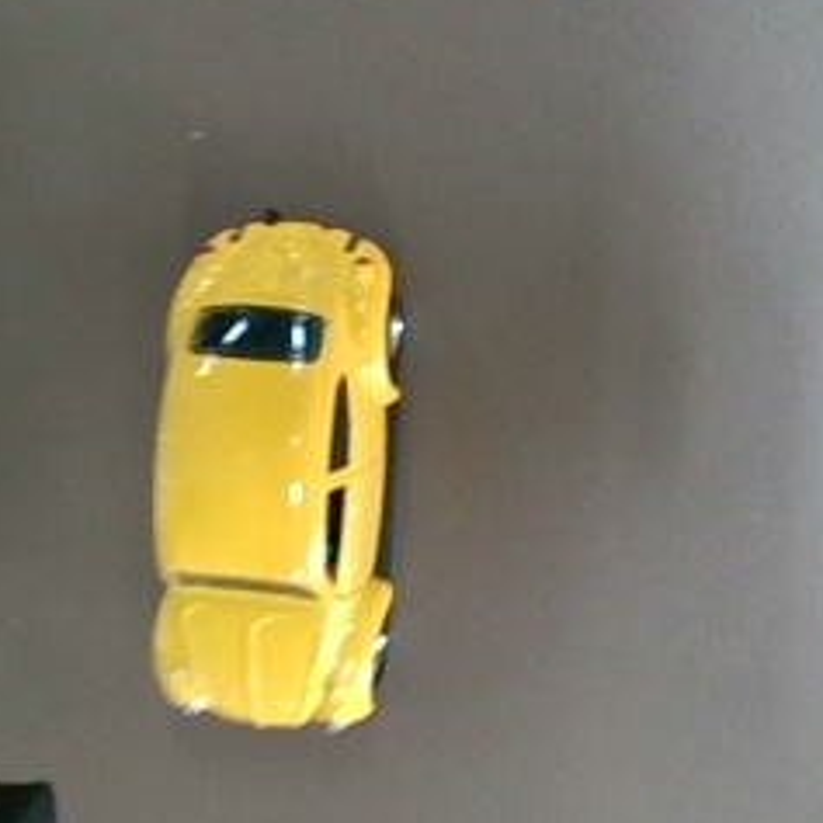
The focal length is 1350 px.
Measure the car for me, longest side.
=> It's 10.4 cm long.
I'm curious how wide the car is.
=> I'd estimate 4.7 cm.
The car is how far from the camera?
=> Depth: 25.4 cm.
